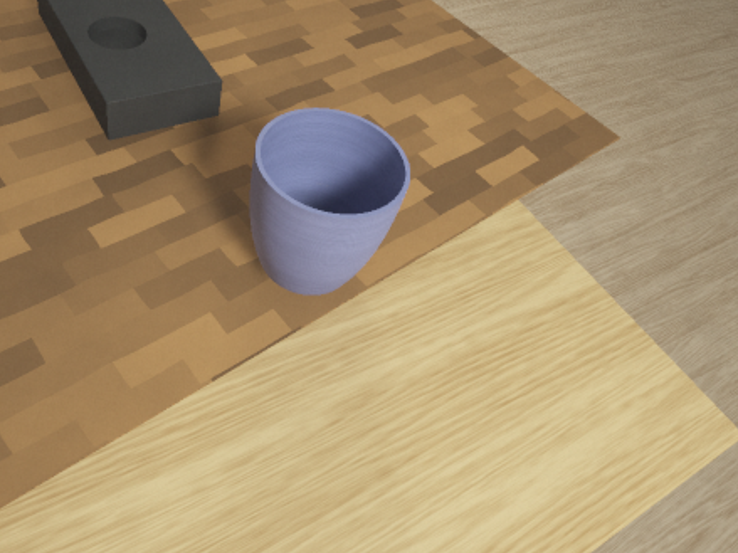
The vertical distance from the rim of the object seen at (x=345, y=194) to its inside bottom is 72 mm.
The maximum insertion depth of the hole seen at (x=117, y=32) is 9 mm.
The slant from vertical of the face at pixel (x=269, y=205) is 1 deg.
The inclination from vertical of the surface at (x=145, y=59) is 90 deg.
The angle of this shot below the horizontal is 50 deg.
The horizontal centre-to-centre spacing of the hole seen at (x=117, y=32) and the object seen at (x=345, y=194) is 192 mm.
